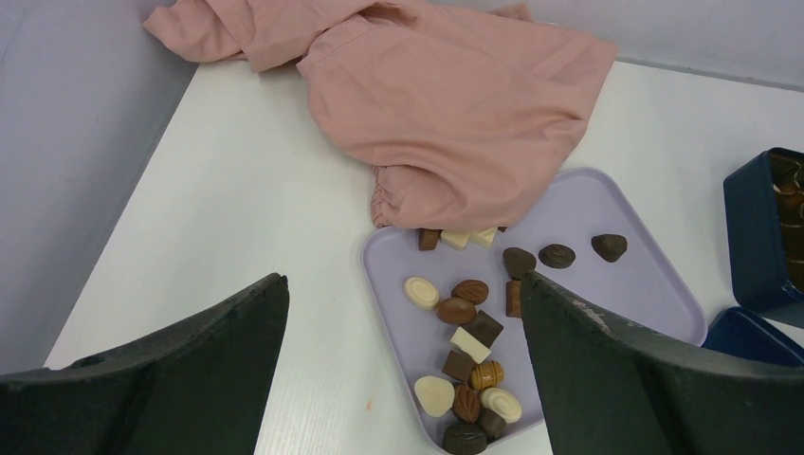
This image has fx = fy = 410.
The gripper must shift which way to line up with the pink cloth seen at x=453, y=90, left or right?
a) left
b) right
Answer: b) right
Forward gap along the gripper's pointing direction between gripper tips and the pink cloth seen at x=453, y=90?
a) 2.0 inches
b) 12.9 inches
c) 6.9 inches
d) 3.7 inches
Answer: b) 12.9 inches
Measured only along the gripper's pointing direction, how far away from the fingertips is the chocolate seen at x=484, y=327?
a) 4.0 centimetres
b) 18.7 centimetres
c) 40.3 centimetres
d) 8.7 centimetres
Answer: d) 8.7 centimetres
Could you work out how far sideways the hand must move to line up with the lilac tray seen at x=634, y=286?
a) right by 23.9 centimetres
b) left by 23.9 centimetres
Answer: a) right by 23.9 centimetres
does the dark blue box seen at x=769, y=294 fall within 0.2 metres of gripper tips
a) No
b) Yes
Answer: a) No
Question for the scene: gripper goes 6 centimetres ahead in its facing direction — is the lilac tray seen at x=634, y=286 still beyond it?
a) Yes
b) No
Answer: a) Yes
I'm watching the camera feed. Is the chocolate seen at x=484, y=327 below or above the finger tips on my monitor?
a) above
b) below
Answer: b) below
